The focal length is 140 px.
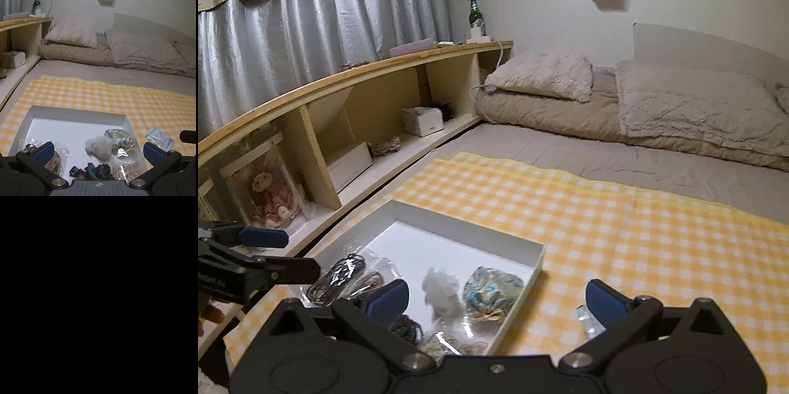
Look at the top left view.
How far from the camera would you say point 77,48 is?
3.004 ft

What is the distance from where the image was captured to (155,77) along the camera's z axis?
907 mm

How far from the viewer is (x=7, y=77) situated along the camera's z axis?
0.572m

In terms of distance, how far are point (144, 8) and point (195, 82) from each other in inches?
33.82

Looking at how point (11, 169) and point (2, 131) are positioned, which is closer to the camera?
point (11, 169)

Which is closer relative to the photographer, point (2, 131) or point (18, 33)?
point (2, 131)

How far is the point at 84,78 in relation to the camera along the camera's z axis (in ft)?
2.399

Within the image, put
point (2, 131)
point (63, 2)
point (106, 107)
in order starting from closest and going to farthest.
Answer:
point (2, 131) < point (106, 107) < point (63, 2)

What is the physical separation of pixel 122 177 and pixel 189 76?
1.208m

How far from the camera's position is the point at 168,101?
0.650 metres

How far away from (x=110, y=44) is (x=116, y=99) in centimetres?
59.0

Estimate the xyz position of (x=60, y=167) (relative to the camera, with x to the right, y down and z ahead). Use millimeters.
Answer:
(-91, 167, 286)

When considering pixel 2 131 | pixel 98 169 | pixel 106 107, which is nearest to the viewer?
pixel 98 169

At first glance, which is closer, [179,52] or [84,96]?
[84,96]

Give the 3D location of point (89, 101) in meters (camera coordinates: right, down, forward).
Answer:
(-0.036, 0.015, 0.562)

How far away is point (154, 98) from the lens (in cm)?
65.2

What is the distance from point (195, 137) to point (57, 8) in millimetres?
1348

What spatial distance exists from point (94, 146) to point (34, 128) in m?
0.198

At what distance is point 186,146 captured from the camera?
15.71 inches

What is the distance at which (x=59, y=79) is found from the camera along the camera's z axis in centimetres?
66.8

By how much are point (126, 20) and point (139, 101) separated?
93.6cm

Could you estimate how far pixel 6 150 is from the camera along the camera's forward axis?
282 mm

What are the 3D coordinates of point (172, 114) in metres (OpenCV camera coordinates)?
(0.347, 0.070, 0.559)
